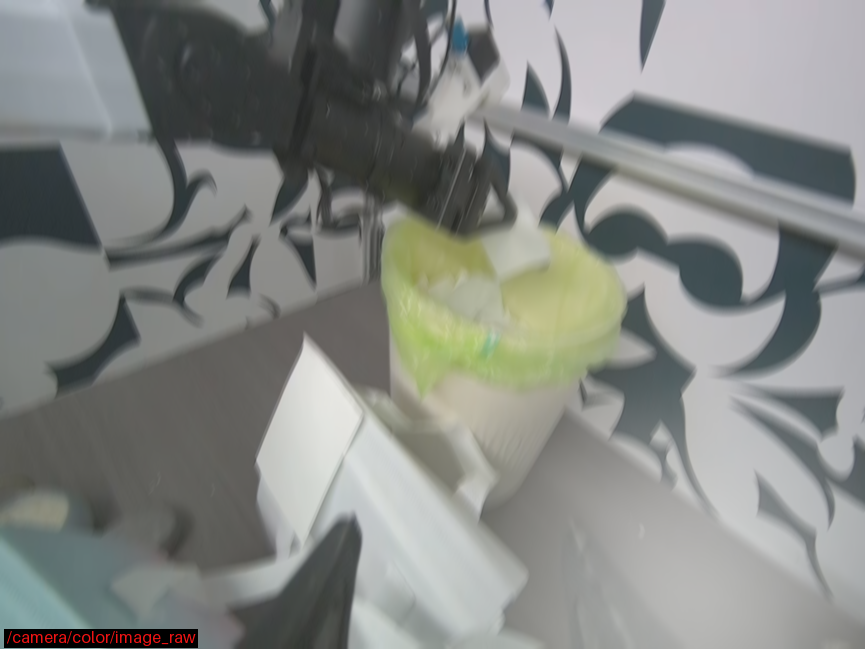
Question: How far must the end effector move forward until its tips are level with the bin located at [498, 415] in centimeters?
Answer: 21.6

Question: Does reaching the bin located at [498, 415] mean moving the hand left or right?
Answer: right

